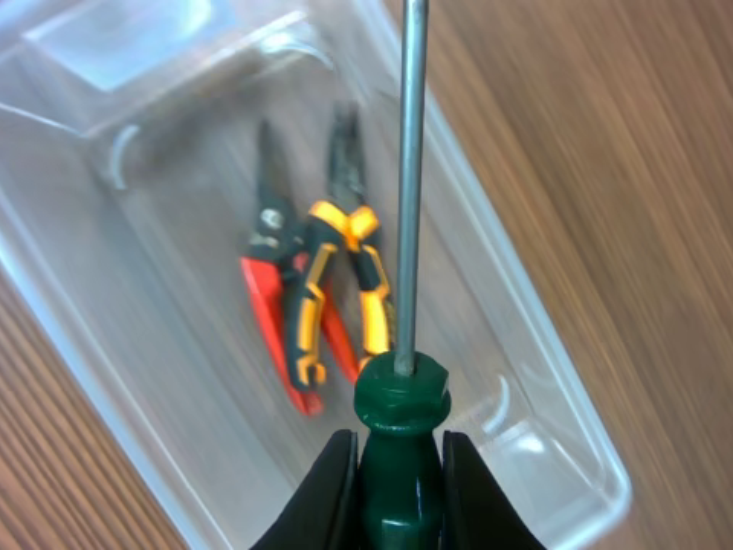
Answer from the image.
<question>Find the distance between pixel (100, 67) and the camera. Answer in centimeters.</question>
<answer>The depth is 29.5 centimeters.</answer>
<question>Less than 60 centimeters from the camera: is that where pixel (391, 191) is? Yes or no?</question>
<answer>yes</answer>
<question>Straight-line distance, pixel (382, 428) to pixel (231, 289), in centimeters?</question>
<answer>They're about 24.3 centimeters apart.</answer>
